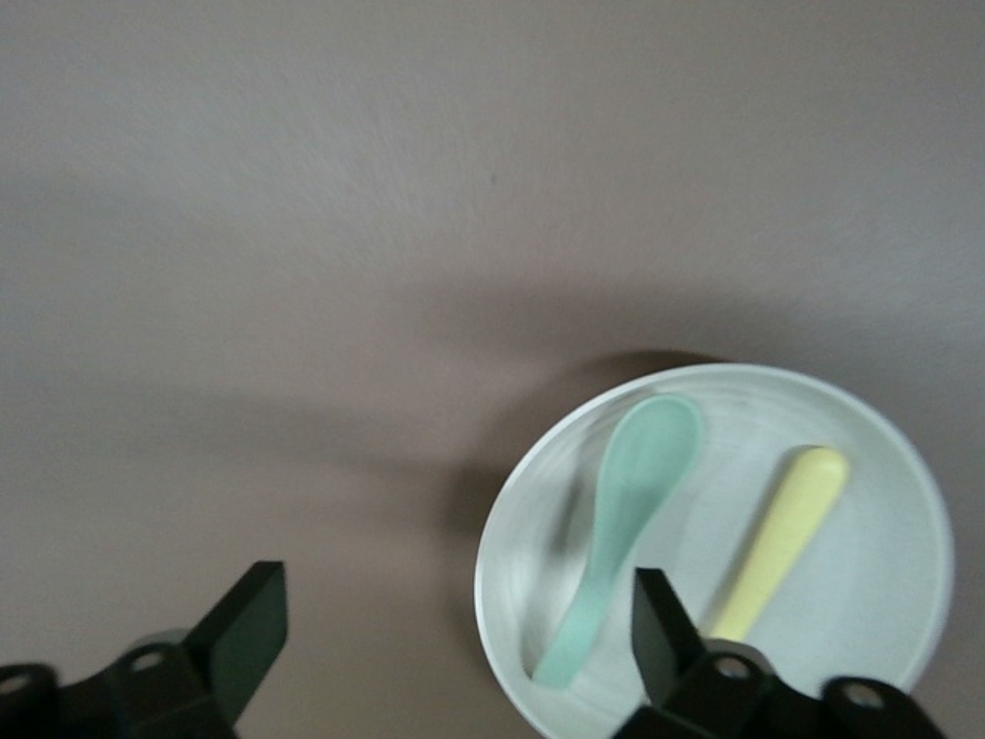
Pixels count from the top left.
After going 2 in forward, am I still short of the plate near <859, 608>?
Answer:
Yes
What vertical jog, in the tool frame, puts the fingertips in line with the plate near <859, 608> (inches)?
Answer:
It's 2.2 in down in the gripper's frame.
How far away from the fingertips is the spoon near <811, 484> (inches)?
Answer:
Around 6.8 in, I'd say.
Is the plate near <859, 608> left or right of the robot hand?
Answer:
Looks like right.
